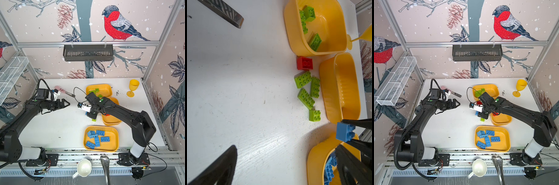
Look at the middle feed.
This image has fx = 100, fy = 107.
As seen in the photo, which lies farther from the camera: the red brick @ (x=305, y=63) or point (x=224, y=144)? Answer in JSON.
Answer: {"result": "red brick @ (x=305, y=63)"}
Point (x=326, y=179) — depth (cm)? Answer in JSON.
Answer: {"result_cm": 33.3}
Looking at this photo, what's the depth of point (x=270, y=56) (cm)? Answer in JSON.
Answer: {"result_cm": 26.1}
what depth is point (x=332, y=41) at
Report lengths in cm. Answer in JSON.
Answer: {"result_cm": 39.8}
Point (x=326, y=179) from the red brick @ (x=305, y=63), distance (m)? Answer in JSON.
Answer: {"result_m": 0.350}
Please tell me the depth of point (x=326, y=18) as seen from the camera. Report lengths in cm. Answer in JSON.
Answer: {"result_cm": 38.5}
